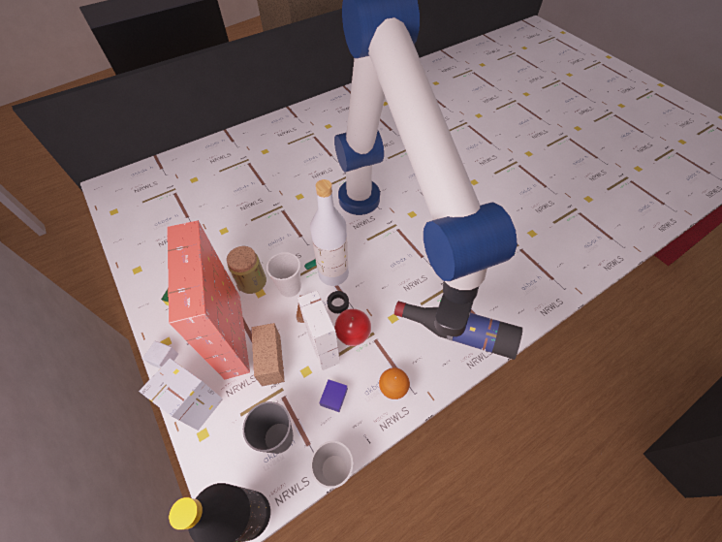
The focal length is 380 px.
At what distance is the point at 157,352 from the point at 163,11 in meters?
1.777

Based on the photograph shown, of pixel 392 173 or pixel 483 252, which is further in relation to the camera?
pixel 392 173

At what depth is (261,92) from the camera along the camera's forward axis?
4.076ft

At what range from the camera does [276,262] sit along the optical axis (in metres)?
0.885

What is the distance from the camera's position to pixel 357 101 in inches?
29.54

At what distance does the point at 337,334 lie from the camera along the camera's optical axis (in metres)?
0.818

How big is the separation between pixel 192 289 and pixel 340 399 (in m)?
0.357

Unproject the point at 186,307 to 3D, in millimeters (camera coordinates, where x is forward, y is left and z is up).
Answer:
(591, 269, -57)

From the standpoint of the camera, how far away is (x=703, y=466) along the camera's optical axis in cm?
128.7

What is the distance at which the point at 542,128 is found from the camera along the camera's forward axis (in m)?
1.269

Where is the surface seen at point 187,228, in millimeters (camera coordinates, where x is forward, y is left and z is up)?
(676, 307, 75)

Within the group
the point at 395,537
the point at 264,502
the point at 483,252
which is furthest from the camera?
the point at 395,537

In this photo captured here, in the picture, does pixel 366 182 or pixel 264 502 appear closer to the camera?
pixel 264 502

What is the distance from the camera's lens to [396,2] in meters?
0.576

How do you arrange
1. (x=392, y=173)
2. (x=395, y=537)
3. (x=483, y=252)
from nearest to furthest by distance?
(x=483, y=252), (x=392, y=173), (x=395, y=537)

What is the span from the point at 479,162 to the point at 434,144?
710 mm

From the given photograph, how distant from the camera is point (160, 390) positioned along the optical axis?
0.674 m

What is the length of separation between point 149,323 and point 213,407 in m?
0.271

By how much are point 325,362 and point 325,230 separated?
270 millimetres

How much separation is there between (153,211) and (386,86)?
31.30 inches

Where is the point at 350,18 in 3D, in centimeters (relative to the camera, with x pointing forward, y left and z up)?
(60.1, 1.7, 39.6)

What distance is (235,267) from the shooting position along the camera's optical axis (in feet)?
2.749

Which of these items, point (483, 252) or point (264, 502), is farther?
point (264, 502)
